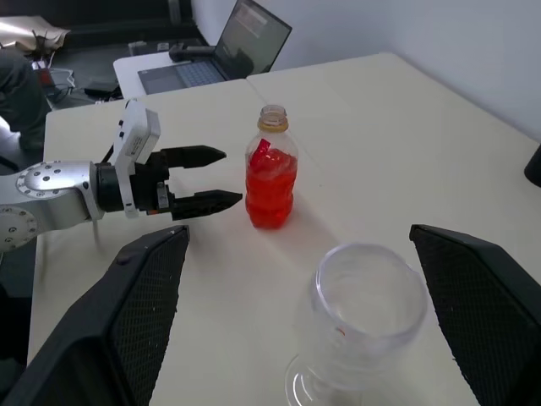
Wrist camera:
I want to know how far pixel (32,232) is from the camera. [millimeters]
308 mm
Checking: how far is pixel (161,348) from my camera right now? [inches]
3.2 in
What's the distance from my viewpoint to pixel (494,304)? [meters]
0.068 m
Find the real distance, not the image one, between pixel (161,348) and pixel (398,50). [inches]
35.6 in
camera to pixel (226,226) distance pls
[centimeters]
42.0 cm
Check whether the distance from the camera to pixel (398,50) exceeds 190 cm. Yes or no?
no
